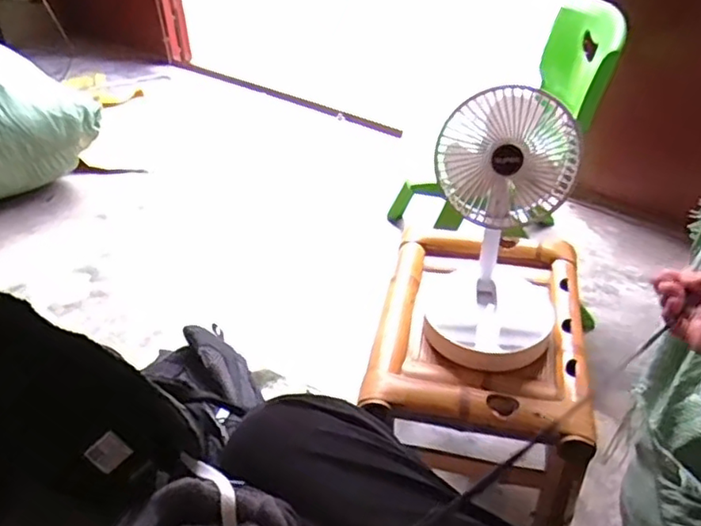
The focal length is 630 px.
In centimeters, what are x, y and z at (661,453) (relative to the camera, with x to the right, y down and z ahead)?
(33.1, 20.3, 66.8)

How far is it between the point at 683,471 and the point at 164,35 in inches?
89.04

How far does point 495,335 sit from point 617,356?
0.50 m

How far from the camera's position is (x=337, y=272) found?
1.62 metres

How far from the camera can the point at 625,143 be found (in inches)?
58.05

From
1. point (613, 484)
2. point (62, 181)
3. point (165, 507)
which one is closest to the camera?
point (165, 507)

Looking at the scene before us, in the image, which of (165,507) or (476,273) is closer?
(165,507)

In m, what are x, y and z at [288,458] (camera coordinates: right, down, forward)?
(-0.041, 0.129, 0.415)

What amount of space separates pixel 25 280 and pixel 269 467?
1.13m

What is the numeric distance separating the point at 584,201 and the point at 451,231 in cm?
72.9

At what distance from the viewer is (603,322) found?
1249 mm

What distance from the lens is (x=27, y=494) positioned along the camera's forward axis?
45.4cm

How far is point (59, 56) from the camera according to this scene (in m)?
2.35

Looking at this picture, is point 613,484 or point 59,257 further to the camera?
point 59,257

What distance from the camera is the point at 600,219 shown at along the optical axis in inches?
59.99

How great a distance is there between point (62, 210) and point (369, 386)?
1.12 m

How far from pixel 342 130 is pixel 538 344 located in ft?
4.29

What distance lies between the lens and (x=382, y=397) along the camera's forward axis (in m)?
0.73

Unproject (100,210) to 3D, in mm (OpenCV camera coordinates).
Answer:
(-620, -131, 1557)

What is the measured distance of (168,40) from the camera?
2.36m

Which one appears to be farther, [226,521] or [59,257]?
[59,257]

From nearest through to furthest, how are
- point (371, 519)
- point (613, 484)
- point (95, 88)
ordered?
point (371, 519), point (613, 484), point (95, 88)

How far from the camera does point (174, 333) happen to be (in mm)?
1255
